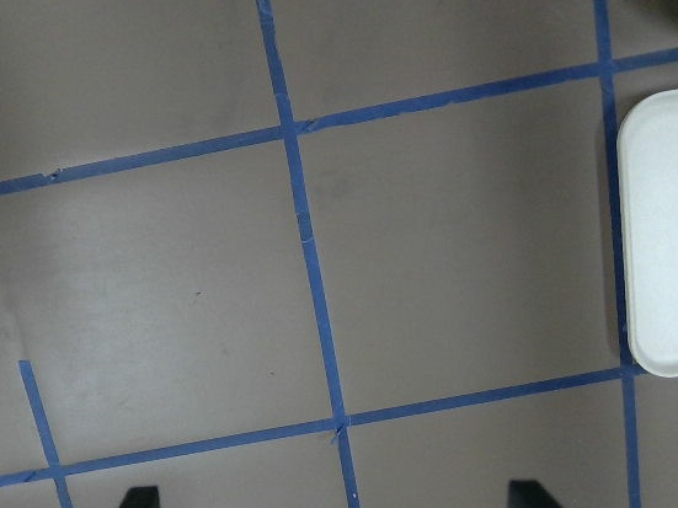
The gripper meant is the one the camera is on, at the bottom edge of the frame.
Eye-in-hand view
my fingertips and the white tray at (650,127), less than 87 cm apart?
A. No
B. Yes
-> B
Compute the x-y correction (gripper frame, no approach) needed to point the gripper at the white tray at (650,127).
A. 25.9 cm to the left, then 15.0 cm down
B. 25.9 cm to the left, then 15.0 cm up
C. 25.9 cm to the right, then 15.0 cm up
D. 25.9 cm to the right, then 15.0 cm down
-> C
